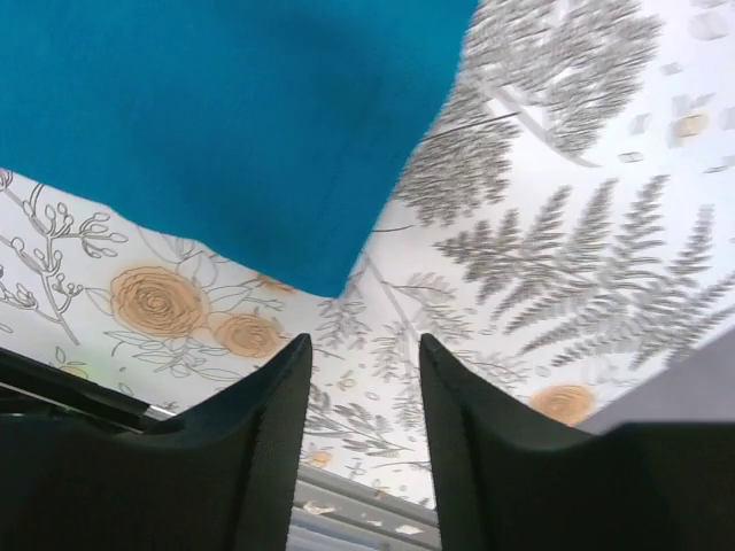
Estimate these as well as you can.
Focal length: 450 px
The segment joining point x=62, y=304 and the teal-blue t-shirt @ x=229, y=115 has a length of 117 mm.
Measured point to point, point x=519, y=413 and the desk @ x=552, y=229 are 121 mm apart.
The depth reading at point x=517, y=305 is 207 mm.
